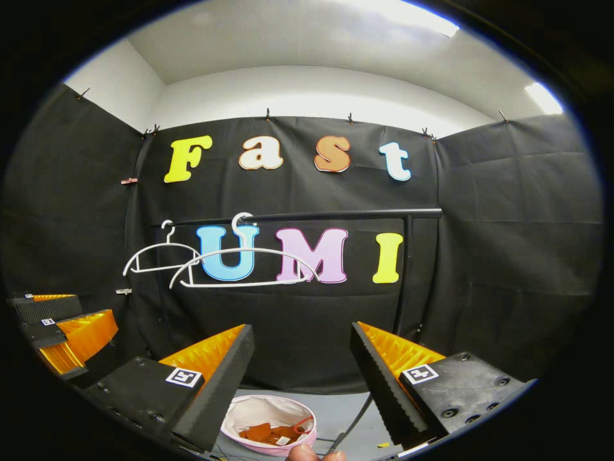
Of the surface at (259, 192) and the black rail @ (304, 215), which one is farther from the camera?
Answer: the surface at (259, 192)
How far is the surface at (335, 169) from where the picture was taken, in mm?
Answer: 1086 mm
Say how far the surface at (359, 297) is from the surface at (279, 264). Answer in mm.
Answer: 474 mm
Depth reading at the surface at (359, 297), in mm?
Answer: 1028 mm
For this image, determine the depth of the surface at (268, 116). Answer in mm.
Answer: 1075 mm
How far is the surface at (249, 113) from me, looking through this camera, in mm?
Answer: 1110 mm
